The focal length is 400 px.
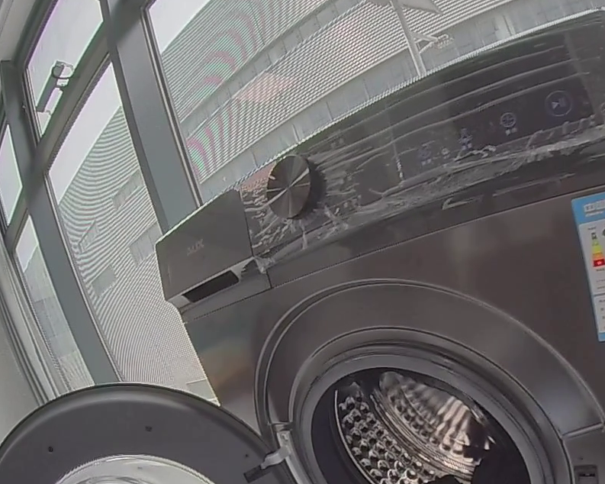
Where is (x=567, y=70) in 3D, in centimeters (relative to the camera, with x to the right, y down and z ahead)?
(16.7, -12.8, 23.1)

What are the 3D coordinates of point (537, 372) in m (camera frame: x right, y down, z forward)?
(0.191, 0.099, 0.273)

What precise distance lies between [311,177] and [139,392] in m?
0.324

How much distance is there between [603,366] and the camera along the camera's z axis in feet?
0.759

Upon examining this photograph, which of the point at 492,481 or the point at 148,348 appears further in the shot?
the point at 148,348

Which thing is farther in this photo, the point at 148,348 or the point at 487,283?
the point at 148,348

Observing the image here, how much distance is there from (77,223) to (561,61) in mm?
2594

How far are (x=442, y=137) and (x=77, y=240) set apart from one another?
8.393 ft

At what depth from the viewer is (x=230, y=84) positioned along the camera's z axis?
1.405 m

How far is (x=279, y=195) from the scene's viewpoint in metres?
0.389

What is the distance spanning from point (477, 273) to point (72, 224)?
2636mm

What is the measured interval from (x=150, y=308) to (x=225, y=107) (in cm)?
103.5

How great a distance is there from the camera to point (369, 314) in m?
0.373

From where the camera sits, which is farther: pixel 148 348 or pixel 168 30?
pixel 148 348

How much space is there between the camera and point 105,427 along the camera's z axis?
17.05 inches

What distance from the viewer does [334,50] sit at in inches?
44.29

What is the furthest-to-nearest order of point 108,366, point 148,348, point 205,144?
point 108,366 → point 148,348 → point 205,144

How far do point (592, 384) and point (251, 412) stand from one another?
431 millimetres

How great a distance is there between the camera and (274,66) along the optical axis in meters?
1.274

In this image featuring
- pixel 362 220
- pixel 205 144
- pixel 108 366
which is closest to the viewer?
pixel 362 220

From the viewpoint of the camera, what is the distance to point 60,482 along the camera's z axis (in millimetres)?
406

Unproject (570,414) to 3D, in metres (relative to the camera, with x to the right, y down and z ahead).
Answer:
(0.221, 0.134, 0.256)

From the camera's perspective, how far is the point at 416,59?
3.185 ft
